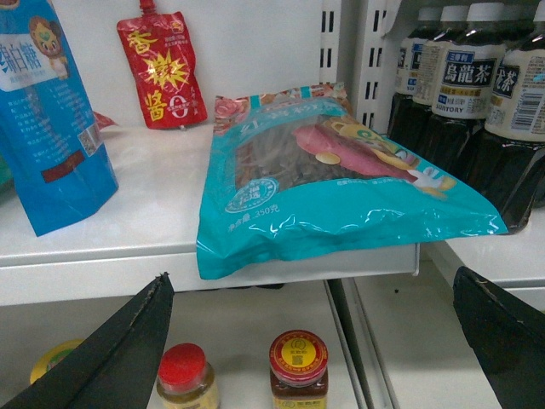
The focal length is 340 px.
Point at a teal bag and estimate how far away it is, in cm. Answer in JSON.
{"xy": [323, 195], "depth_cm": 23.8}
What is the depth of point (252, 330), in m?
0.57
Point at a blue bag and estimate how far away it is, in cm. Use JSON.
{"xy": [50, 128], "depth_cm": 25.6}
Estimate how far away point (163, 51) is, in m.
0.47
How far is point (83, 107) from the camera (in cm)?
30.2
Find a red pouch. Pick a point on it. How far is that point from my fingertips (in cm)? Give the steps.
Where the fingertips would meet: at (309, 292), depth ≈ 10.0 cm
Red pouch: at (163, 73), depth ≈ 48.1 cm
Forward = object depth - fingertip depth = 48.1 - 10.0 = 38.1 cm
Right of the fingertips ≈ -17.4 cm
Down from the fingertips ≈ -22.4 cm
Total distance = sqrt(forward^2 + right^2 + down^2) = sqrt(38.1^2 + (-17.4)^2 + (-22.4)^2) = 47.5 cm
